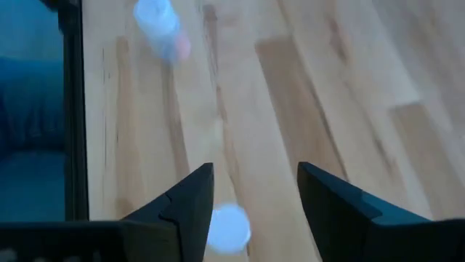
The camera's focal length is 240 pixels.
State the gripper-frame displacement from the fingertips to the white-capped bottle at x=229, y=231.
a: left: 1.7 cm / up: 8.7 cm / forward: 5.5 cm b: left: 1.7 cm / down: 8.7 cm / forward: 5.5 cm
b
